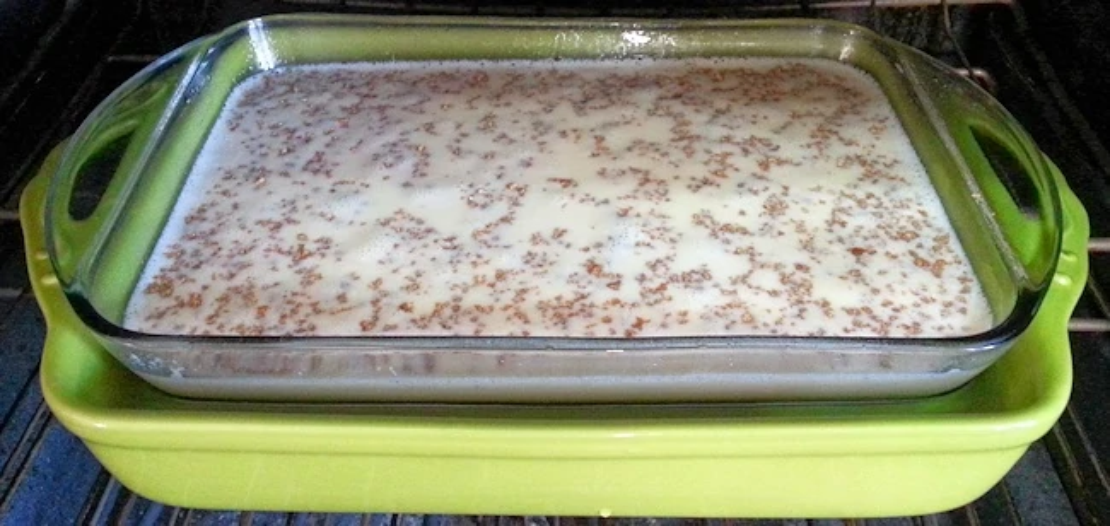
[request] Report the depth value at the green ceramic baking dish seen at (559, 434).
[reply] roughly 55.1 cm
